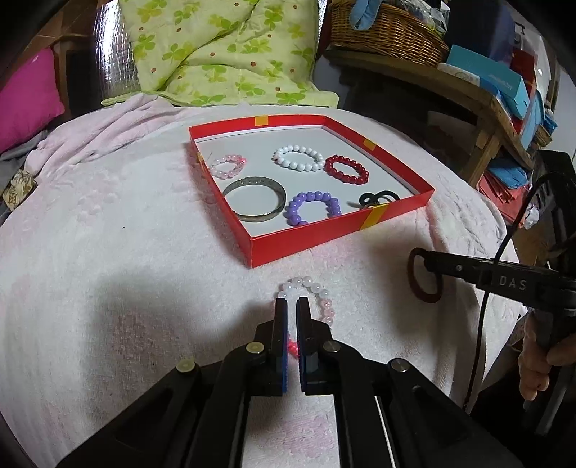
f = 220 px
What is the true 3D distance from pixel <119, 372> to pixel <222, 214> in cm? about 16.6 cm
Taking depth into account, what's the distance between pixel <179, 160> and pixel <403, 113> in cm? about 100.2 cm
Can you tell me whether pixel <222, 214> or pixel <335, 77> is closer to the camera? pixel <222, 214>
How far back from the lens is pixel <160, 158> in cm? about 27.2 cm
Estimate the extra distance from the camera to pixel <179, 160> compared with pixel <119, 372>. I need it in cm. about 17.4 cm
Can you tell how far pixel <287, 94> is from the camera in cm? about 59.1 cm
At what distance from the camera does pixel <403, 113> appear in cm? about 79.3 cm
